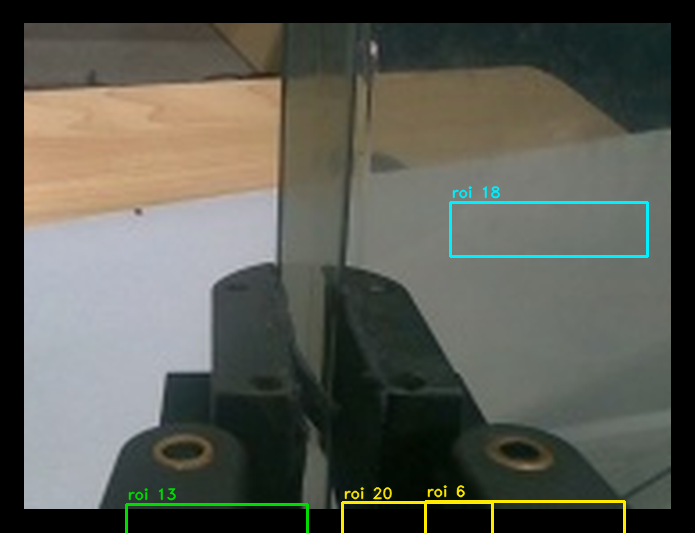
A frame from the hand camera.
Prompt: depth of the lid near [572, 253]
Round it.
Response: 8 inches

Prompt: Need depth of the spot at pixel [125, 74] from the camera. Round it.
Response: 66 inches

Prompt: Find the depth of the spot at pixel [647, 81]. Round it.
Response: 8 inches

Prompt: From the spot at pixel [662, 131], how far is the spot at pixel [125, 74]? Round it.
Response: 63 inches

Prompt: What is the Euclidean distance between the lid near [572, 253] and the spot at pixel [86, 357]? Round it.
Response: 5 inches

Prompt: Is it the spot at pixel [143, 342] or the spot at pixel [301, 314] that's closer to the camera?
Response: the spot at pixel [301, 314]

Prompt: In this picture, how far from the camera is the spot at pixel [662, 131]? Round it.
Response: 8 inches

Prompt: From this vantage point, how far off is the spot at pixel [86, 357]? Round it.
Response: 8 inches

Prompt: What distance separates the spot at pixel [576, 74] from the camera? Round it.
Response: 7 inches

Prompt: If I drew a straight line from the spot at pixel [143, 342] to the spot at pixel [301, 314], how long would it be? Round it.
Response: 5 inches

